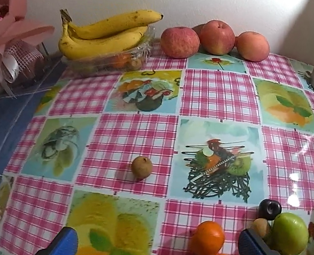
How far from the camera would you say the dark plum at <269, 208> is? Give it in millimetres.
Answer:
163 mm
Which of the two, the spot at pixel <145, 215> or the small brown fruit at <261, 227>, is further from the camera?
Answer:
the spot at pixel <145, 215>
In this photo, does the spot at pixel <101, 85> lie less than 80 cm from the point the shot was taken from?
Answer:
yes
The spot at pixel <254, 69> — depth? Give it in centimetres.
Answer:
34.6 cm
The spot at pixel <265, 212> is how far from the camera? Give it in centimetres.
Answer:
16.3 cm
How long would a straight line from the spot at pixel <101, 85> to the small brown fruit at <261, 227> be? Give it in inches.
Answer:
13.5 in
